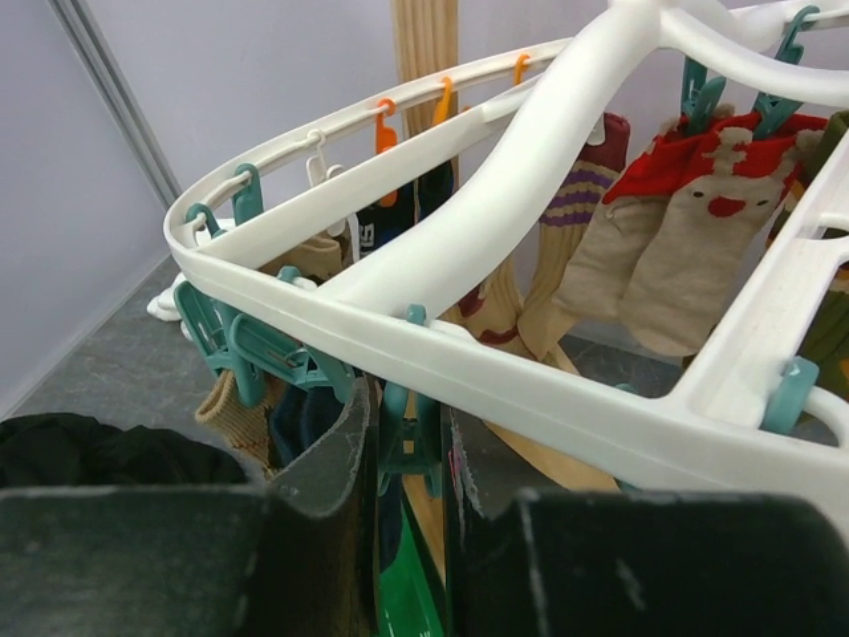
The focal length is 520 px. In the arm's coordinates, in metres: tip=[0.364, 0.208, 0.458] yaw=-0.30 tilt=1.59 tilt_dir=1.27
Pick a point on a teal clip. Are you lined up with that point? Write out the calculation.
Teal clip: at (407, 450)
Where the gripper would land, going straight down: (415, 392)
Offset right in the picture ~ -0.002 m
Offset up in the picture ~ -0.018 m
Picture right, in the arm's axes = (cos(yaw), sin(yaw)) = (cos(-0.30), sin(-0.30)) = (0.955, -0.296)
Picture up, in the arm's axes = (-sin(yaw), cos(yaw)) = (0.296, 0.955)
Move = offset right * picture right + offset up * picture up = -0.002 * (0.955, -0.296) + (-0.018) * (0.296, 0.955) = (-0.007, -0.017) m
Target = tip + move = (0.364, 0.208) + (-0.007, -0.017) = (0.357, 0.191) m
Distance to move = sqrt((-0.007)**2 + (-0.017)**2) = 0.018 m
Lined up (within 0.02 m)? 0.018 < 0.02, so yes
